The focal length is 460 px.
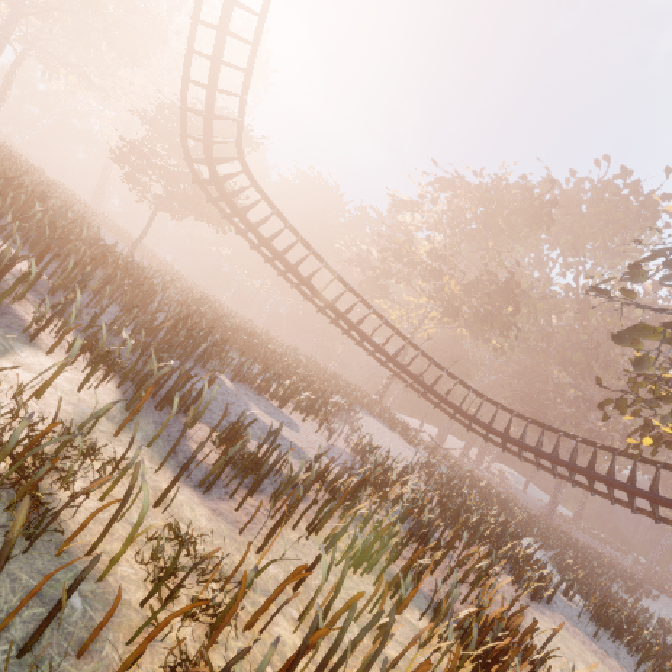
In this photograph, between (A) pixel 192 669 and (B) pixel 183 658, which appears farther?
(B) pixel 183 658

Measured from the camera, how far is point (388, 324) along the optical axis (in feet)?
80.8

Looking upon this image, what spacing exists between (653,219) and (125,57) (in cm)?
5656

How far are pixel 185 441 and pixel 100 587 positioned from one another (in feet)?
13.9

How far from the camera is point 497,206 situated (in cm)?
4235

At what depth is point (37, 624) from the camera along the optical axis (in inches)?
144

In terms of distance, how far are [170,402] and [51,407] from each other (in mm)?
3258

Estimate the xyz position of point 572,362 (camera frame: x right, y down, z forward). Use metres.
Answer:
(25.80, 2.95, 50.67)

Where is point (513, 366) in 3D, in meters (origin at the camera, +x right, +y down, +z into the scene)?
(25.72, 4.56, 67.44)

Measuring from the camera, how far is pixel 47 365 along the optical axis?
744 centimetres

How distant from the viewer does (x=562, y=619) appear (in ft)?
52.2

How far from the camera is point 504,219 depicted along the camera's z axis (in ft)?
132

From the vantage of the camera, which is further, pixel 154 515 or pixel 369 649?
pixel 369 649

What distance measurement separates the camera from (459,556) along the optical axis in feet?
46.1

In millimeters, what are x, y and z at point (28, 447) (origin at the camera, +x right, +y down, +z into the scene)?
(-3257, 1191, 4873)

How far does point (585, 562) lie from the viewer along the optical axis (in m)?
34.9

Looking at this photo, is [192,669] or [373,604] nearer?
[192,669]

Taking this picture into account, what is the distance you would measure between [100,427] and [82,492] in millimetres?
3049

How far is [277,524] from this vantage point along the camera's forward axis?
6.82 metres

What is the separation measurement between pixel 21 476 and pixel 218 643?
8.78 ft

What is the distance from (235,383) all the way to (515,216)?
33937 millimetres

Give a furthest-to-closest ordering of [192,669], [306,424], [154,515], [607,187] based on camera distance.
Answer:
[607,187]
[306,424]
[154,515]
[192,669]

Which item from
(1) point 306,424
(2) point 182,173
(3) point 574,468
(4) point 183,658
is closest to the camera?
(4) point 183,658
